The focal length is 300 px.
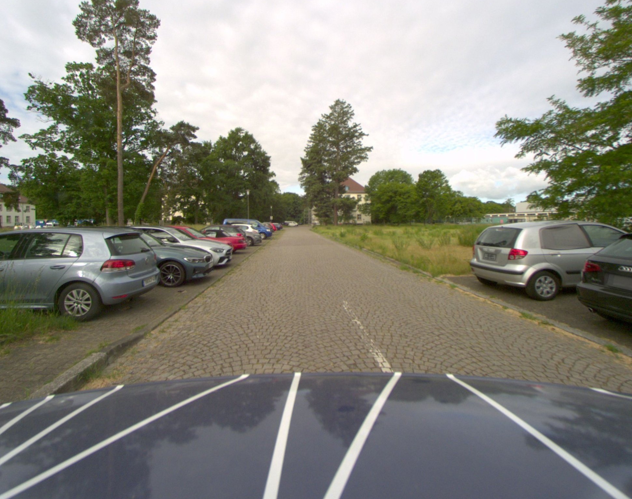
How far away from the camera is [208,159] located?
6127cm

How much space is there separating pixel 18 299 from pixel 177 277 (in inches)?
126

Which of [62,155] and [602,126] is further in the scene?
[62,155]

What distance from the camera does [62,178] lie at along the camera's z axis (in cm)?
6001

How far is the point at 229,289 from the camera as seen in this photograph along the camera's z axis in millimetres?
7738

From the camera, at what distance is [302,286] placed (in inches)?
312

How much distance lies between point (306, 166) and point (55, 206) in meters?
56.0

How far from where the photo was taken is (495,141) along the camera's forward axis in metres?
9.61

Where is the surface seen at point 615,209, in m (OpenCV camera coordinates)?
(7.65, -1.07, 8.05)

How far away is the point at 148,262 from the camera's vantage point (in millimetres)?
5479

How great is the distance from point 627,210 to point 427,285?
524 cm

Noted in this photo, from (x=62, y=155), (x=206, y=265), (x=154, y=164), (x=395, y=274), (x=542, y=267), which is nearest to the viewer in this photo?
(x=542, y=267)

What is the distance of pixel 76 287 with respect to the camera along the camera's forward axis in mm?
4380

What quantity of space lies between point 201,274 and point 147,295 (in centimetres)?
207

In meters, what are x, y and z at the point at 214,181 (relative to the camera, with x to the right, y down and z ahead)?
(-26.61, -17.74, 74.15)

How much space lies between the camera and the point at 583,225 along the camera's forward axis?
8017mm

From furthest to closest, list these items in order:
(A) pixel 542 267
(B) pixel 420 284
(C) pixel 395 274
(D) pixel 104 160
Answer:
(D) pixel 104 160, (C) pixel 395 274, (B) pixel 420 284, (A) pixel 542 267

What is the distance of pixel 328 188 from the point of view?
67.3 metres

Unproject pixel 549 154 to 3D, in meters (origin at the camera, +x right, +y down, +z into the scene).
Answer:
(7.29, -3.00, 9.54)

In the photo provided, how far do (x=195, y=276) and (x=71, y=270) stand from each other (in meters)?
2.94

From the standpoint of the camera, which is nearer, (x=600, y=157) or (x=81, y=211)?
(x=600, y=157)

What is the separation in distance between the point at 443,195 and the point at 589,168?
50.3 metres
